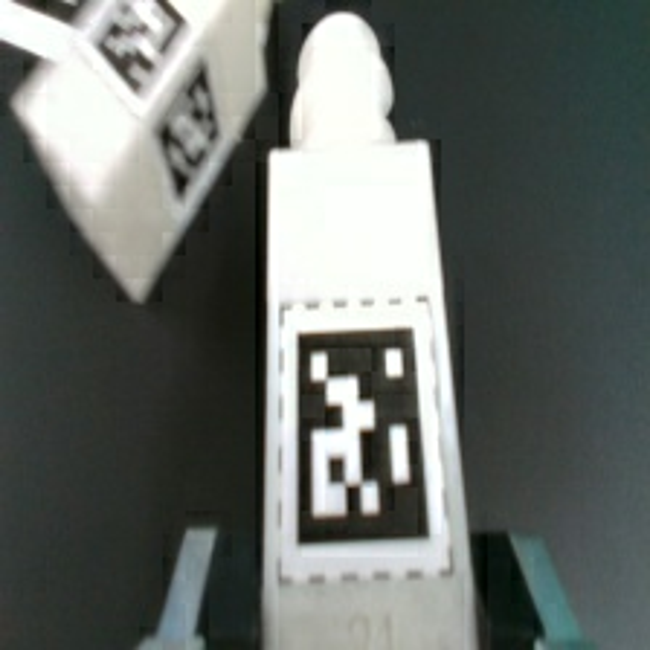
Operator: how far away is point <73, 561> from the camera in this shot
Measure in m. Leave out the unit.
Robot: 0.114
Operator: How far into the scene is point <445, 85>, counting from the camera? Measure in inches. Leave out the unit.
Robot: 6.0
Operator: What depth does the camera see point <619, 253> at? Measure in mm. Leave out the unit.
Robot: 136
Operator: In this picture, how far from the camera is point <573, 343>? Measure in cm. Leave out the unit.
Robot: 12.9
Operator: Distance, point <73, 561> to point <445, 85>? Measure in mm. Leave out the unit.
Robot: 134
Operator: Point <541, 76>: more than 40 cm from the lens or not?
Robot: No
